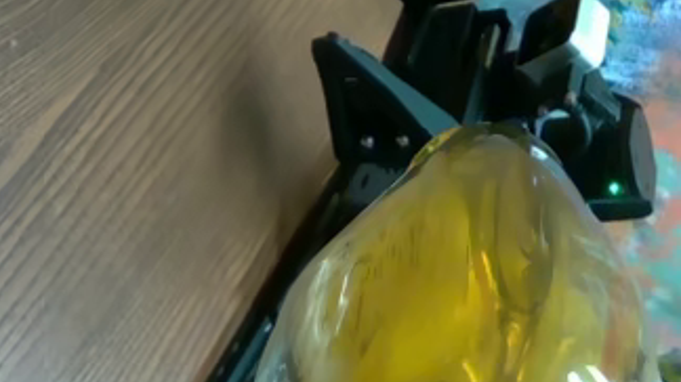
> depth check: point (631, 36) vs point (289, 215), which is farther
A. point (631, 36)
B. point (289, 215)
A. point (631, 36)
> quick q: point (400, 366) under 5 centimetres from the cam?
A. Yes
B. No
B. No
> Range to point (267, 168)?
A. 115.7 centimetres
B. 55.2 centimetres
B. 55.2 centimetres
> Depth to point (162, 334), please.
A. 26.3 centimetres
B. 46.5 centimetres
B. 46.5 centimetres
